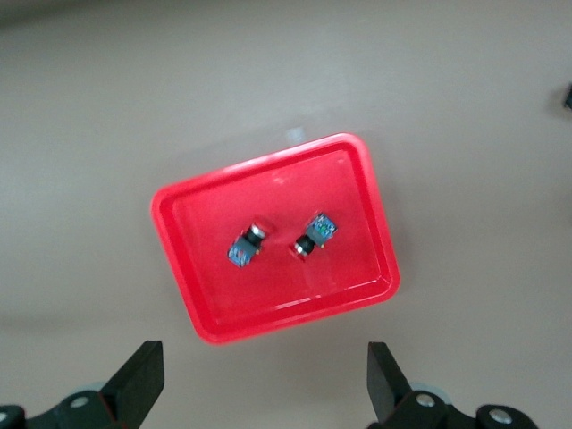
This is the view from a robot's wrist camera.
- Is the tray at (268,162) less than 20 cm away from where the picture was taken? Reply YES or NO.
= NO
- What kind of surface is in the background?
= It is a plain, smooth, light grey surface.
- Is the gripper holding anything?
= No, the gripper's jaws are open and not holding anything.
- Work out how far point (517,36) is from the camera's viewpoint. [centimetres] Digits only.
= 48.7
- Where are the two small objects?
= In the red tray
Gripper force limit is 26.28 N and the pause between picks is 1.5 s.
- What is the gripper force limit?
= The gripper force limit is 26.28 N.
